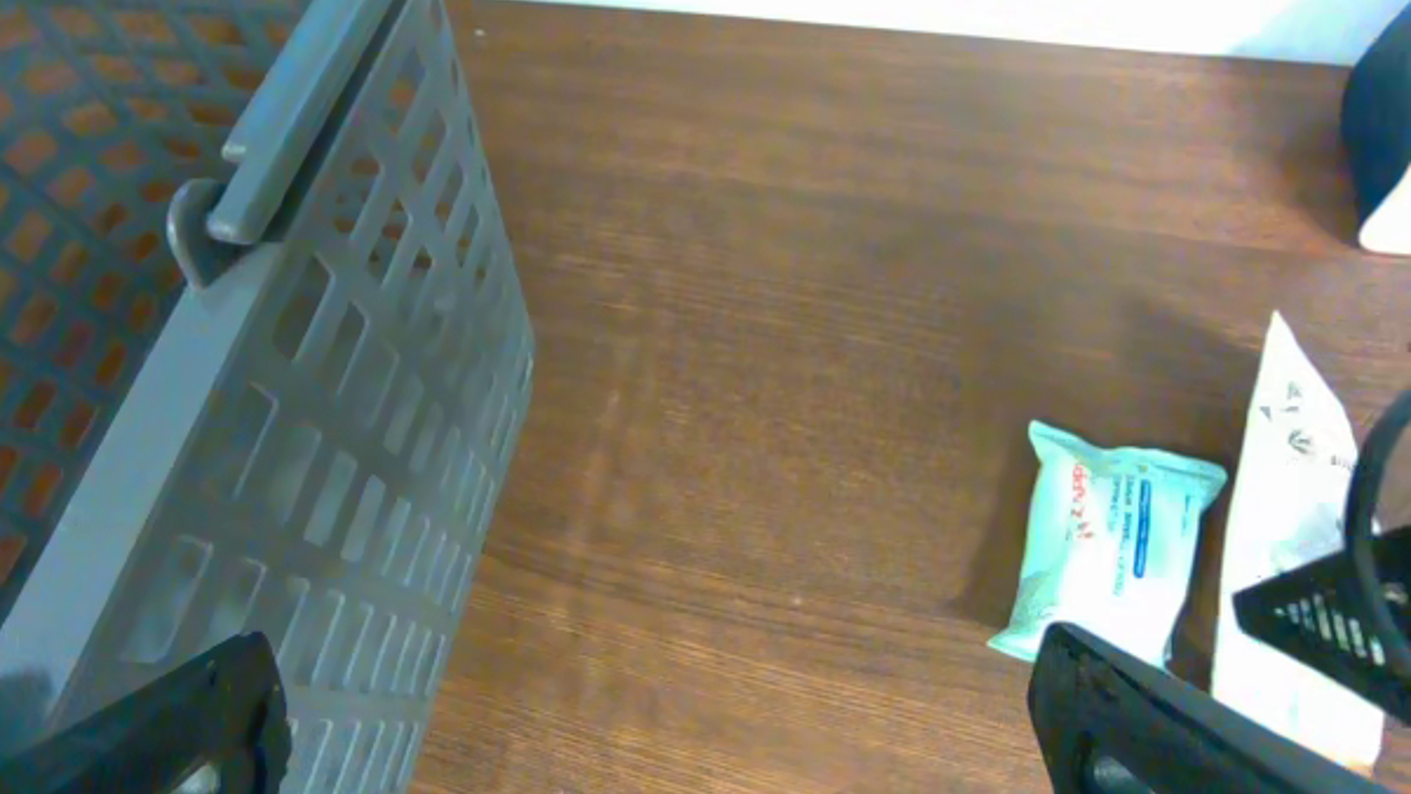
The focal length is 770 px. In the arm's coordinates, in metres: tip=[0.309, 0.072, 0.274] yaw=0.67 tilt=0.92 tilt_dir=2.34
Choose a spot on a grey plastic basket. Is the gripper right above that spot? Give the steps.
Grey plastic basket: at (261, 447)
Going straight down, the gripper lands at: (733, 747)
Error right in the image ≈ -0.103 m
Error up in the image ≈ 0.057 m
Image right, in the arm's axes = (cos(yaw), sin(yaw)) = (cos(0.67), sin(0.67)) = (0.784, 0.621)
Image up, in the arm's axes = (-sin(yaw), cos(yaw)) = (-0.621, 0.784)
Move = error right · image right + error up · image up = -0.103 · (0.784, 0.621) + 0.057 · (-0.621, 0.784) = (-0.116, -0.019) m
New position = tip + move = (0.309, 0.072) + (-0.116, -0.019) = (0.193, 0.053) m
Distance to move = √((-0.116)² + (-0.019)²) = 0.118 m
Lined up (within 0.02 m)? 0.118 ≥ 0.02, so no
